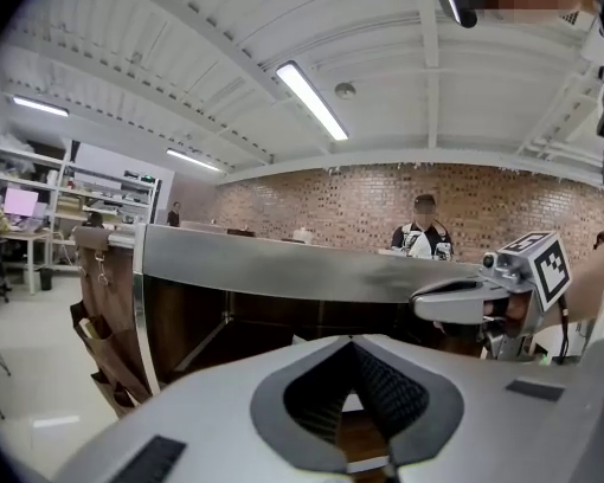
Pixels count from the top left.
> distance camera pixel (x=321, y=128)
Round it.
234 centimeters, roughly.
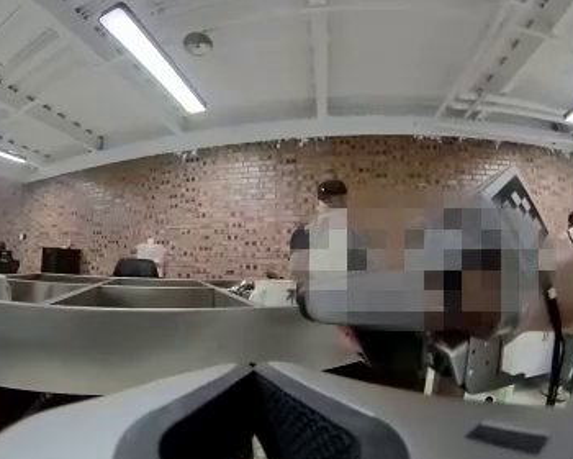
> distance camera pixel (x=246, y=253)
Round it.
229 centimeters, roughly.
